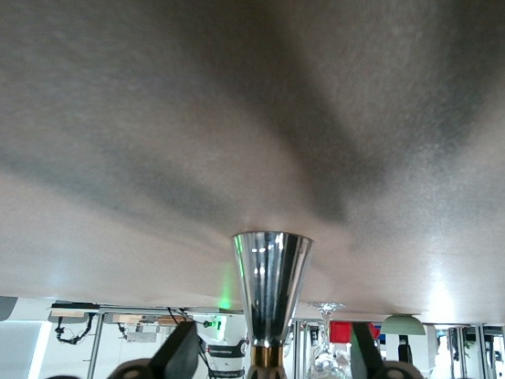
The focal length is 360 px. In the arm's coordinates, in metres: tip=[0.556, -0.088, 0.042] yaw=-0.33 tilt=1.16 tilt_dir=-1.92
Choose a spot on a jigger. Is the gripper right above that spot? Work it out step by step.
Jigger: pixel (271, 286)
Where the gripper would land: (276, 246)
Gap right in the picture ≈ 0.000 m
Gap up in the picture ≈ 0.014 m (measured in the arm's xy plane; from this camera angle, the point appears below the landing spot)
Picture right, in the arm's axes = (cos(yaw), sin(yaw)) = (cos(-0.33), sin(-0.33)) = (0.946, -0.324)
Picture up, in the arm's axes = (-sin(yaw), cos(yaw)) = (0.324, 0.946)
Move = gap right * picture right + gap up * picture up = 0.000 * (0.946, -0.324) + 0.014 * (0.324, 0.946) = (0.005, 0.013) m
Target = tip + move = (0.556, -0.088) + (0.005, 0.013) = (0.561, -0.075) m
Distance to move = sqrt(0.005^2 + 0.013^2) = 0.014 m
Lined up (within 0.02 m)? 0.014 < 0.02, so yes
